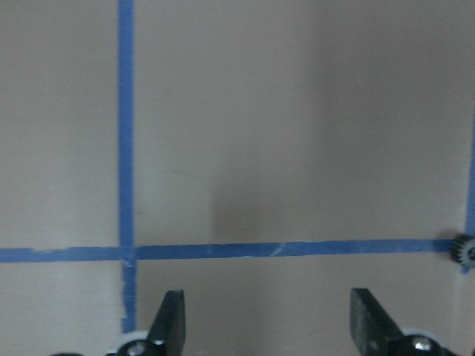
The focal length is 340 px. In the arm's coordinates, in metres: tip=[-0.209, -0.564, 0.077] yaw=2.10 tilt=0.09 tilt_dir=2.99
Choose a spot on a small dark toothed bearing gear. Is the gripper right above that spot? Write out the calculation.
Small dark toothed bearing gear: pixel (462, 246)
Going straight down, the gripper lands at: (251, 255)
Gap right in the image ≈ 0.154 m
Gap up in the image ≈ 0.002 m
Image right, in the arm's axes = (cos(yaw), sin(yaw)) = (cos(2.10), sin(2.10)) = (-0.505, 0.863)
Image up, in the arm's axes = (-sin(yaw), cos(yaw)) = (-0.863, -0.505)
Move = gap right × image right + gap up × image up = 0.154 × (-0.505, 0.863) + 0.002 × (-0.863, -0.505) = (-0.079, 0.132) m
Goal = tip + move = (-0.209, -0.564) + (-0.079, 0.132) = (-0.288, -0.432) m
Length of the move = √((-0.079)² + 0.132²) = 0.154 m
Lined up (within 0.02 m)? 0.154 ≥ 0.02, so no
